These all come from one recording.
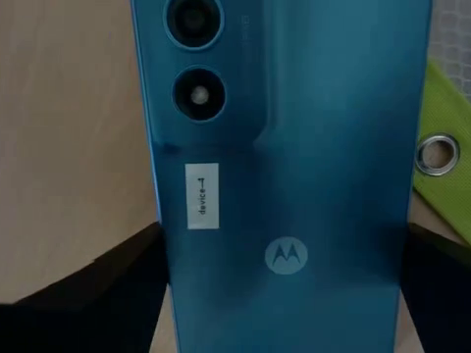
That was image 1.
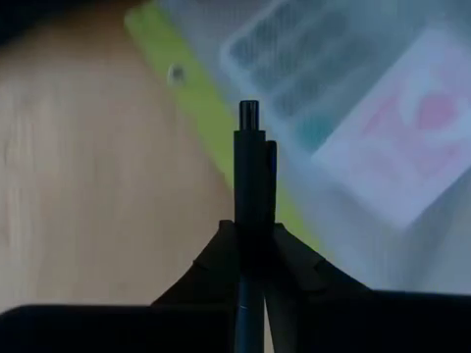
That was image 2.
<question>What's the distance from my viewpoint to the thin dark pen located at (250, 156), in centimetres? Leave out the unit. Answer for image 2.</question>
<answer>9.9</answer>
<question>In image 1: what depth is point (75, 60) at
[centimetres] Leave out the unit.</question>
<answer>8.8</answer>
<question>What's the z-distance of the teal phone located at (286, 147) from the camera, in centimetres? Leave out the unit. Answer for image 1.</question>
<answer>7.9</answer>
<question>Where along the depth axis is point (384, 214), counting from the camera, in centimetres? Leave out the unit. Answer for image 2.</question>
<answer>18.8</answer>
